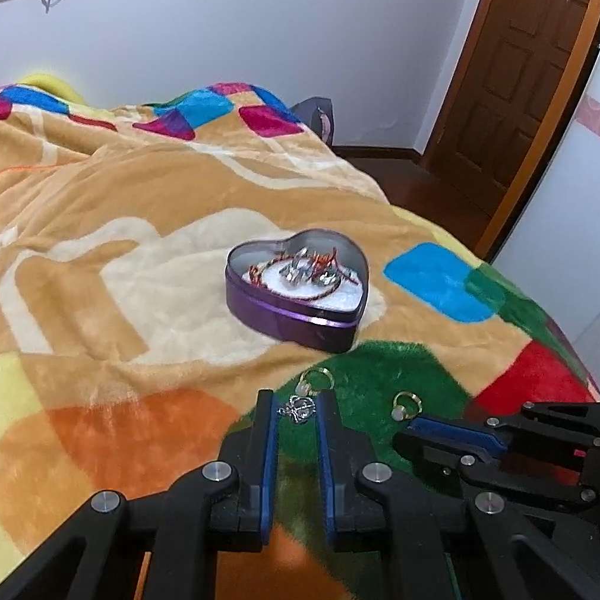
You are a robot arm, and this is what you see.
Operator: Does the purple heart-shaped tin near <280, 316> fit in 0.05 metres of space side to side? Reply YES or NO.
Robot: NO
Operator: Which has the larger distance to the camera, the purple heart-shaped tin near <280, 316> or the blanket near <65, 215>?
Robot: The blanket
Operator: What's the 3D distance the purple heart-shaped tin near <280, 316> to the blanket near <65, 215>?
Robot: 215 millimetres
